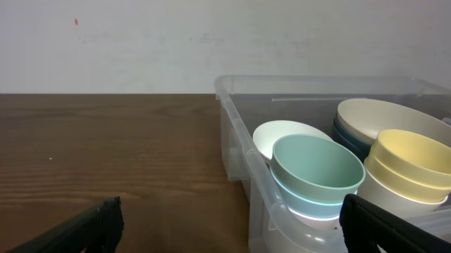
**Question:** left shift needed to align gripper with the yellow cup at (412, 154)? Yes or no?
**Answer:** no

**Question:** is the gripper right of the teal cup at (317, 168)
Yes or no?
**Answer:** no

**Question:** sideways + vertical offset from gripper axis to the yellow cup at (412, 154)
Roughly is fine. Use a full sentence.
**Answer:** In the gripper's frame, pointing the fingers straight at the yellow cup at (412, 154) calls for a shift of 208mm to the right and 67mm down.

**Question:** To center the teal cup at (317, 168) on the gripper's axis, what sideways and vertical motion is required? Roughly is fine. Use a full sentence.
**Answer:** To line the gripper up with the teal cup at (317, 168) in its own frame, it should move 92mm to the right and 67mm down.

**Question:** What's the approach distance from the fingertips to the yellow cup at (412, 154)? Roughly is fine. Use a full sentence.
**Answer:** For the fingertips to be even with the yellow cup at (412, 154), the arm must advance 144mm.

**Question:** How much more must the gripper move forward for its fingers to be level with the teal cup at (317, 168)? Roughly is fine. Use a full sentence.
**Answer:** The axial distance from the jaws to the teal cup at (317, 168) is 118mm.

